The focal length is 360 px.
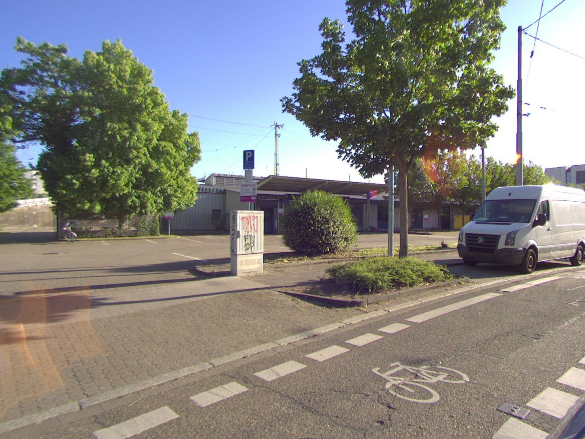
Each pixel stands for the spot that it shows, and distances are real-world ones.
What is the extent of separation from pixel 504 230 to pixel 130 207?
2269cm

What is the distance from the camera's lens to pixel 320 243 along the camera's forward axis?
12.0 meters

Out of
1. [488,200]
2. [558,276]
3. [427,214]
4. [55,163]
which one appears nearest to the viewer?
[558,276]

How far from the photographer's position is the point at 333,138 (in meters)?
8.14

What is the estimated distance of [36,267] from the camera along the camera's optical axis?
1034 cm

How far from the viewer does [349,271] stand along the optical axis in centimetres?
737

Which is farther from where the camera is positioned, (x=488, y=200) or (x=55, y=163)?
(x=55, y=163)

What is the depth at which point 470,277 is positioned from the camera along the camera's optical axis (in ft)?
28.1

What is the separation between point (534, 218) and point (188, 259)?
34.7ft

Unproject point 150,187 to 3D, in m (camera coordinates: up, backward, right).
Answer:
(2.27, -27.29, -10.40)

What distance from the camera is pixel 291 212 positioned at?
11.7m

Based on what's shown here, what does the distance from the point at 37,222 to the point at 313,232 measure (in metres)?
59.6

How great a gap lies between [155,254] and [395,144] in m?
10.8

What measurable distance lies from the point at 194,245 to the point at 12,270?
10.2 m

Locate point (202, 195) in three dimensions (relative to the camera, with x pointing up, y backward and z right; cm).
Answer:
(245, -3861, -945)

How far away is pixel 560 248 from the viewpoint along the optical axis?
10.9 m

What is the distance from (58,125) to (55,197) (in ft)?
24.0

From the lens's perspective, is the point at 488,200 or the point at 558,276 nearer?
the point at 558,276

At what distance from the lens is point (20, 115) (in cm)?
2649

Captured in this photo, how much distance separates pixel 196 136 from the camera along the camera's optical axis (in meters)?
35.8

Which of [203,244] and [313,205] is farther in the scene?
[203,244]

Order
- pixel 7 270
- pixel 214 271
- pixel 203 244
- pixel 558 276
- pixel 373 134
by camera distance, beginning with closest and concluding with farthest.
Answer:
pixel 373 134, pixel 214 271, pixel 558 276, pixel 7 270, pixel 203 244

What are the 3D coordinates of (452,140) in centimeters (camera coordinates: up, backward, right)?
(185, -863, 391)
